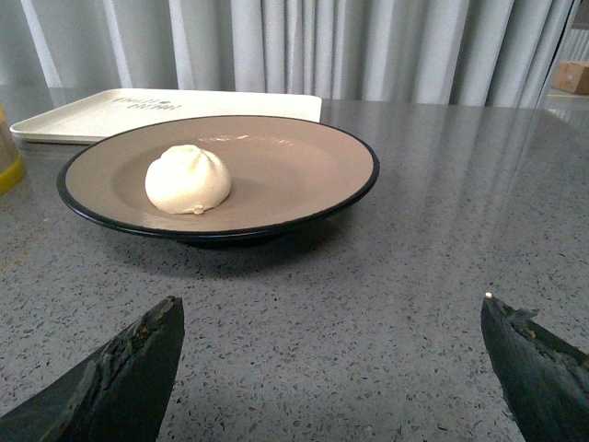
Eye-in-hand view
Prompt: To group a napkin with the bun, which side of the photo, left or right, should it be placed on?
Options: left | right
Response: left

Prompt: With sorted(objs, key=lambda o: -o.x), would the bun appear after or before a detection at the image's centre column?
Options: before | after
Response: after

